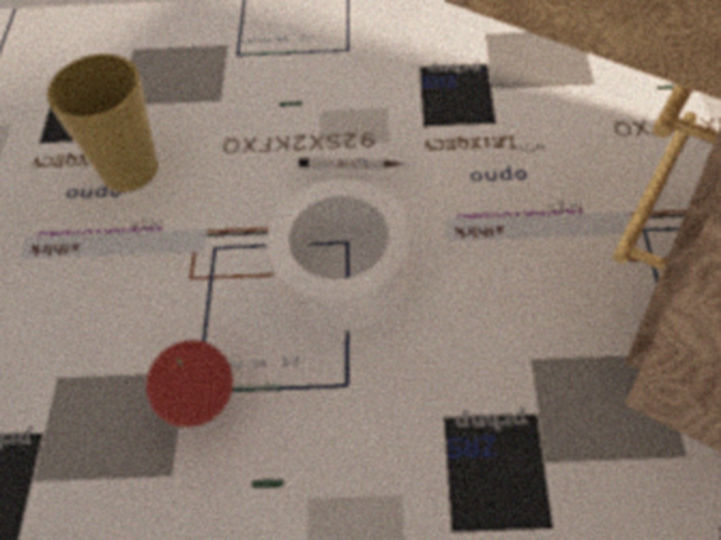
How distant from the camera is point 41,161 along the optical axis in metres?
0.772

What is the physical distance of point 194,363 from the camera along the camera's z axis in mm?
597

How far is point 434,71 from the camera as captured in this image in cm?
80.2

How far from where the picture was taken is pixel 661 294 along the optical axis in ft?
1.745

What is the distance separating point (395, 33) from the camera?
0.834m

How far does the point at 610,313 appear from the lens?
0.657 metres

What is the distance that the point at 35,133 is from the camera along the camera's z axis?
31.11 inches
